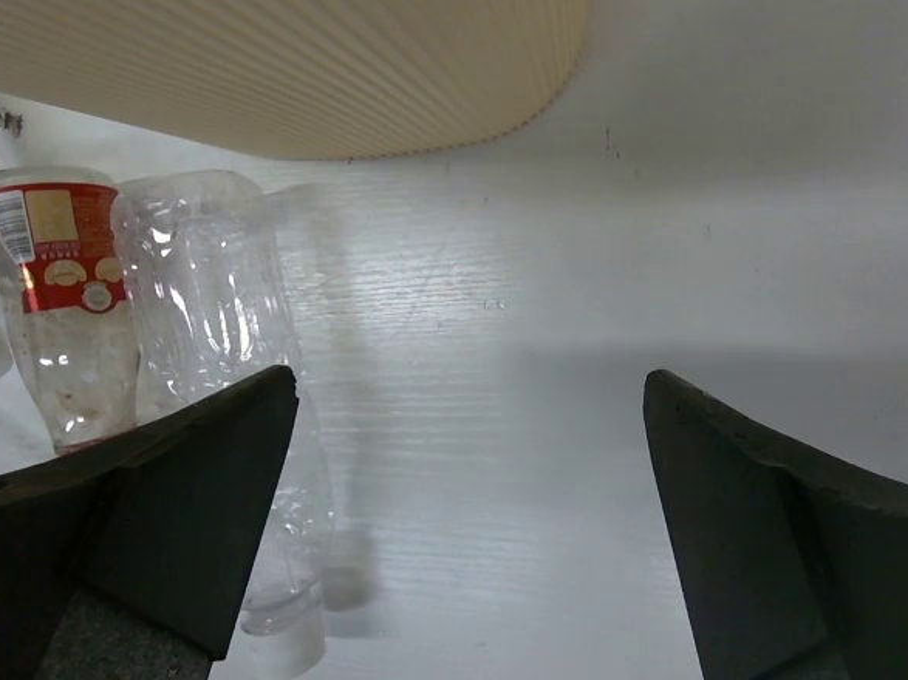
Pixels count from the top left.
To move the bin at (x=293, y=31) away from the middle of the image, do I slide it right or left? left
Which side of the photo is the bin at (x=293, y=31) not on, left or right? right
